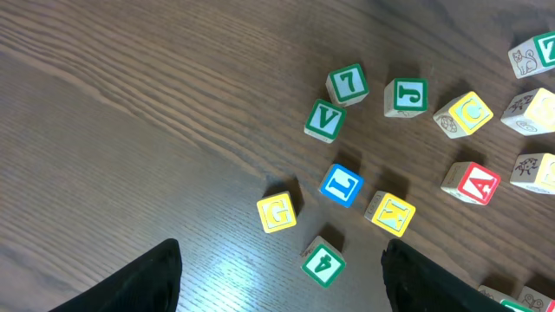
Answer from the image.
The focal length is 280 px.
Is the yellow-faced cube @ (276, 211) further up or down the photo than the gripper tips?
In the photo, the yellow-faced cube @ (276, 211) appears further up.
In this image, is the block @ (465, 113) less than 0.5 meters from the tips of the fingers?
yes
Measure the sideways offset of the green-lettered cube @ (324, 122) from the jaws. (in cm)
My estimate is 4 centimeters to the right.
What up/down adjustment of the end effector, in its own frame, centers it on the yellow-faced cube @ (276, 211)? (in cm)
Move the gripper 8 centimeters down.
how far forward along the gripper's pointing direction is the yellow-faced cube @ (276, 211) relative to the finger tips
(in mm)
137 millimeters along the approach axis.
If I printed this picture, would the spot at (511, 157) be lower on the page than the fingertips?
No.
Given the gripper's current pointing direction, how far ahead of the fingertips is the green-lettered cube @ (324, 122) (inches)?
7 inches.
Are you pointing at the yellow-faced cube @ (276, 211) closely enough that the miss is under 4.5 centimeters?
no
